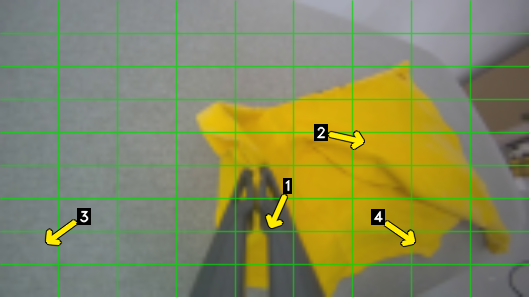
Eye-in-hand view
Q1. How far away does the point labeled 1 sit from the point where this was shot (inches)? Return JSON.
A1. {"answer_in": 2.7}

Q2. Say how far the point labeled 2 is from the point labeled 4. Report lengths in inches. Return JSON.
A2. {"answer_in": 5.1}

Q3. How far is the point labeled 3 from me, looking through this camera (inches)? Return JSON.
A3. {"answer_in": 4.9}

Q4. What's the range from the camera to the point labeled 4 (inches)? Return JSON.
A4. {"answer_in": 8.8}

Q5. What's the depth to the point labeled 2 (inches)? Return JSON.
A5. {"answer_in": 8.8}

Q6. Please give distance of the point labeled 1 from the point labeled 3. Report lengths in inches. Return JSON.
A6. {"answer_in": 6.2}

